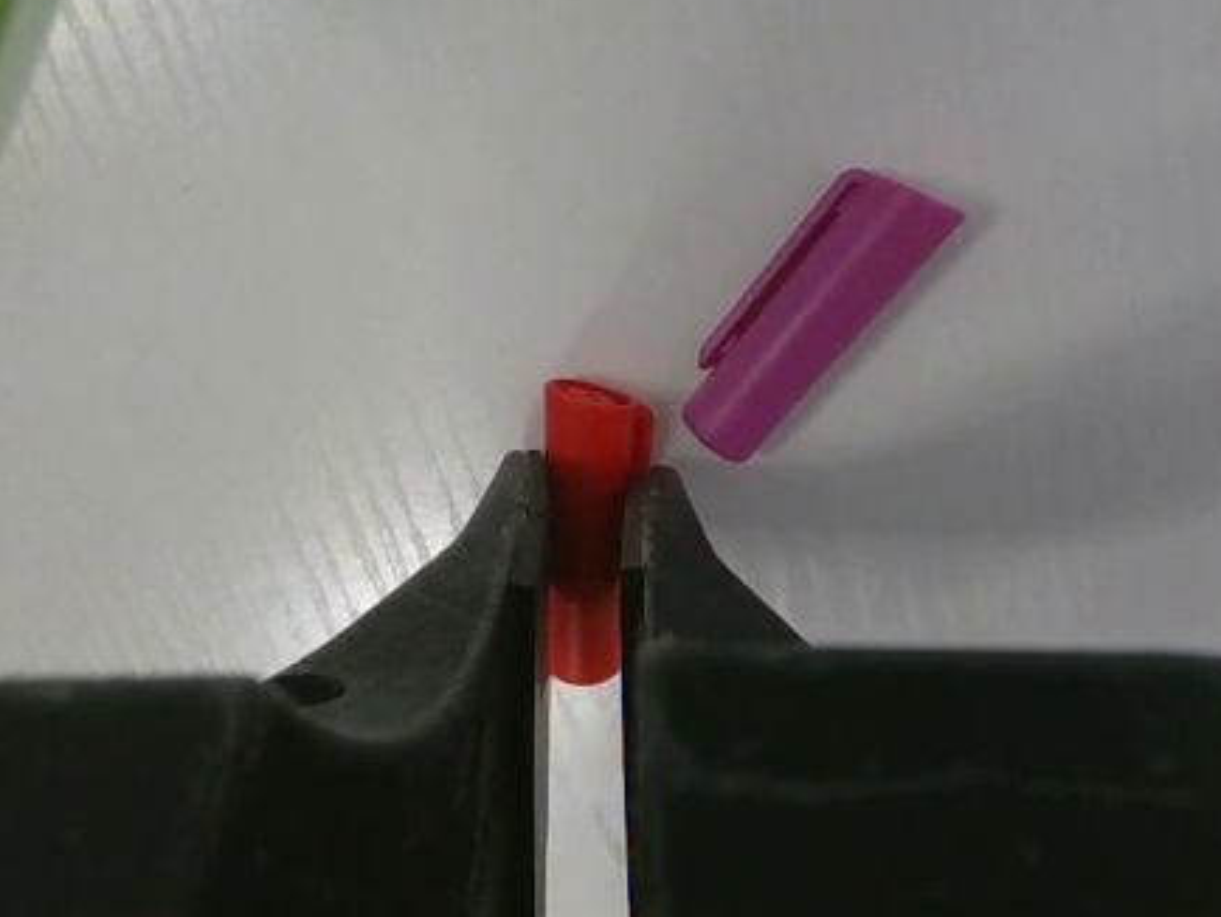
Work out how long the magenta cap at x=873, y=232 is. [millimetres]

40 millimetres

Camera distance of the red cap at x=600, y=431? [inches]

5.5 inches

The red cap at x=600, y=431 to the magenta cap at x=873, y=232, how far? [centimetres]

4.2 centimetres

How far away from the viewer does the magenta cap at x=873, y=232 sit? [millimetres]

131 millimetres

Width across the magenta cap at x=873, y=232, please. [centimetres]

1.4 centimetres

